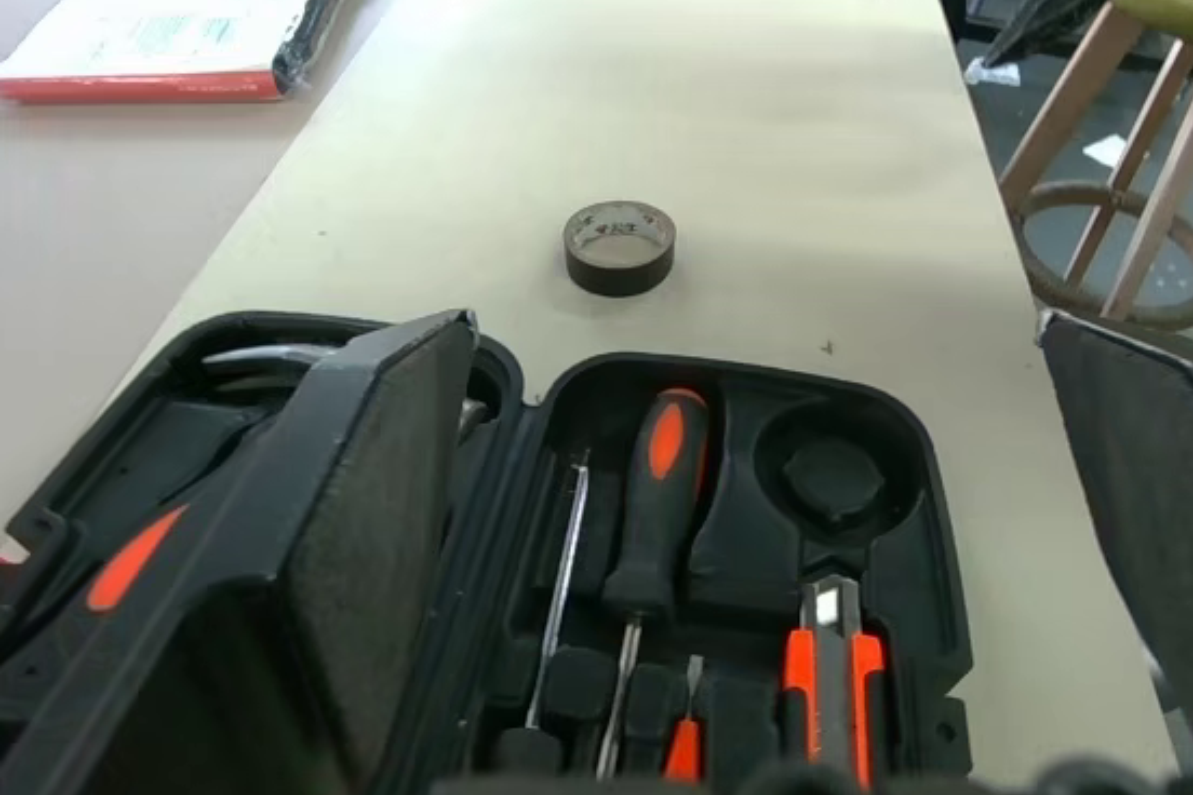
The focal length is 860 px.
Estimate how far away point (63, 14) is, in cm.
49.3
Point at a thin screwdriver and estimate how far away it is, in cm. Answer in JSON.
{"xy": [671, 450], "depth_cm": 28.1}
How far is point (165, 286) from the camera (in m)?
0.351
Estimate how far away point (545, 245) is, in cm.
38.7
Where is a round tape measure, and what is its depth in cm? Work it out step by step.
Location: (617, 240)
Edge pixels: (565, 249), (673, 249)
Apparent size = 673 - 565 = 108 px
True size ~ 4.5 cm
Depth = focal length * true size / apparent size = 860 * 4.5 / 108 = 35.8 cm
